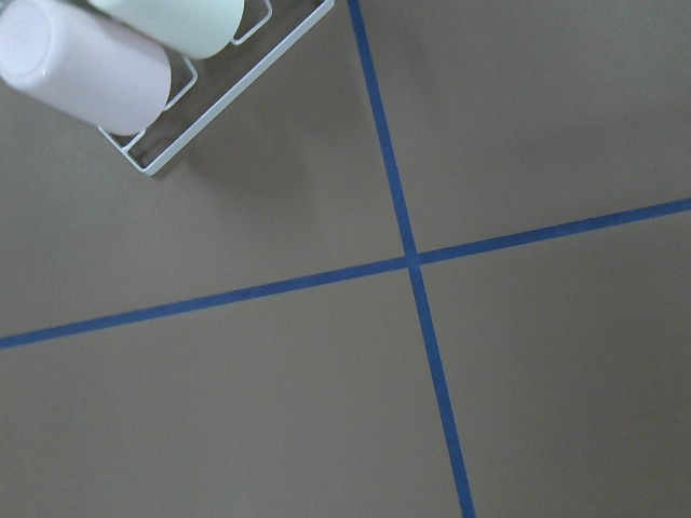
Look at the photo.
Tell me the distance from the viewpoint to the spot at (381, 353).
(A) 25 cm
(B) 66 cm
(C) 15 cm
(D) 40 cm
(D)
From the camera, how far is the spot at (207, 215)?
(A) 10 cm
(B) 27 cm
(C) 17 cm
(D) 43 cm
(D)
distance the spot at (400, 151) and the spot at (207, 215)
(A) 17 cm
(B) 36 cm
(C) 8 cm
(A)
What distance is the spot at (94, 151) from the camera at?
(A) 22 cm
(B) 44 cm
(B)
